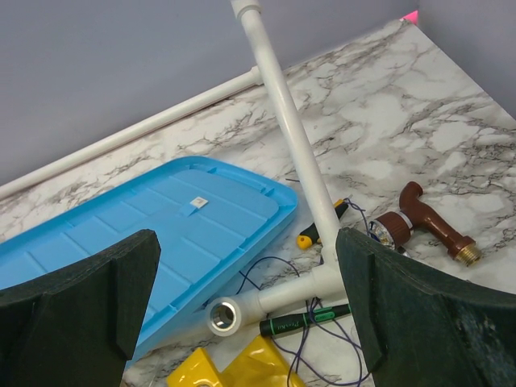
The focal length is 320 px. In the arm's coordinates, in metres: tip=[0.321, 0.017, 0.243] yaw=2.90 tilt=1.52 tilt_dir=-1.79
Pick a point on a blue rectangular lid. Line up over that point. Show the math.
Blue rectangular lid: at (214, 213)
Where the gripper would land: (332, 339)
Offset right in the picture ≈ -0.119 m
Offset up in the picture ≈ 0.149 m
Picture right, in the arm's axes = (cos(yaw), sin(yaw)) = (cos(2.90), sin(2.90)) = (-0.971, 0.239)
Picture up, in the arm's axes = (-sin(yaw), cos(yaw)) = (-0.239, -0.971)
Move = offset right * picture right + offset up * picture up = -0.119 * (-0.971, 0.239) + 0.149 * (-0.239, -0.971) = (0.080, -0.173) m
Target = tip + move = (0.321, 0.017) + (0.080, -0.173) = (0.401, -0.156) m
Distance to move = sqrt(0.080^2 + (-0.173)^2) = 0.191 m
Lined up already (within 0.02 m)? 0.191 >= 0.02, so no
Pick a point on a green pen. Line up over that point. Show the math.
Green pen: at (271, 326)
Where the gripper would land: (332, 339)
Offset right in the picture ≈ -0.059 m
Offset up in the picture ≈ 0.014 m
Picture right, in the arm's axes = (cos(yaw), sin(yaw)) = (cos(2.90), sin(2.90)) = (-0.971, 0.239)
Picture up, in the arm's axes = (-sin(yaw), cos(yaw)) = (-0.239, -0.971)
Move = offset right * picture right + offset up * picture up = -0.059 * (-0.971, 0.239) + 0.014 * (-0.239, -0.971) = (0.054, -0.028) m
Target = tip + move = (0.321, 0.017) + (0.054, -0.028) = (0.375, -0.011) m
Distance to move = sqrt(0.054^2 + (-0.028)^2) = 0.061 m
Lined up already (within 0.02 m)? 0.061 >= 0.02, so no
